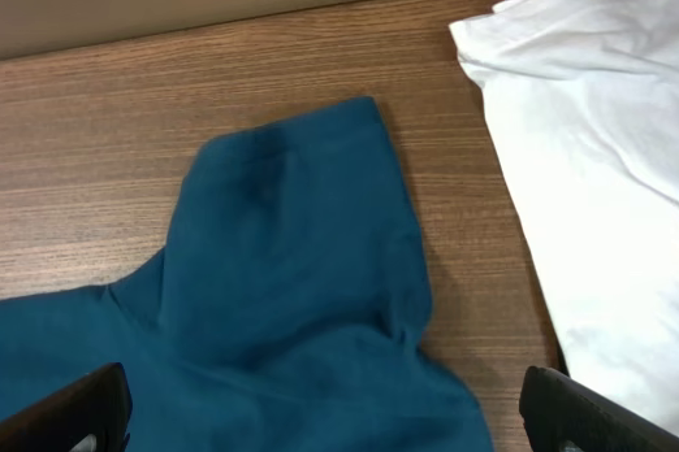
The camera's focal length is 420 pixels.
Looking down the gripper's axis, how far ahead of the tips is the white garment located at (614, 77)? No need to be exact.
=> Roughly 17 cm.
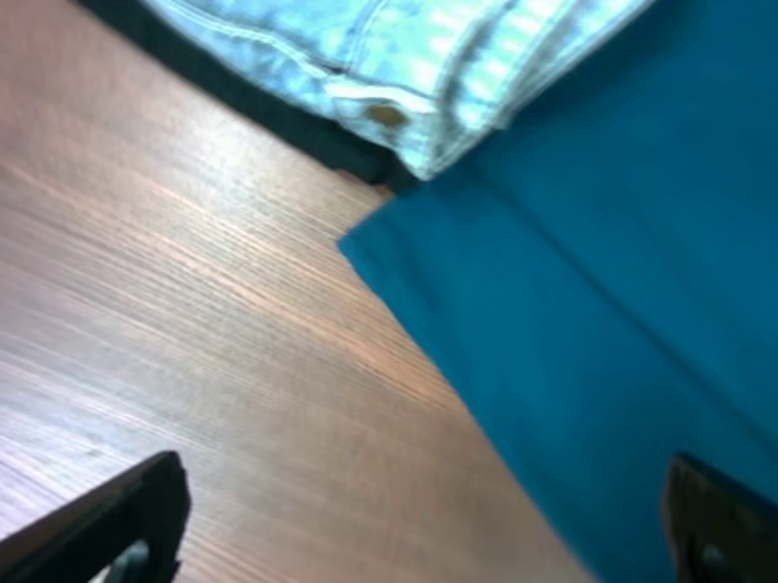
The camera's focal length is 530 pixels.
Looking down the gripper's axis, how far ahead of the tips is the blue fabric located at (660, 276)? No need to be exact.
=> Roughly 19 cm.
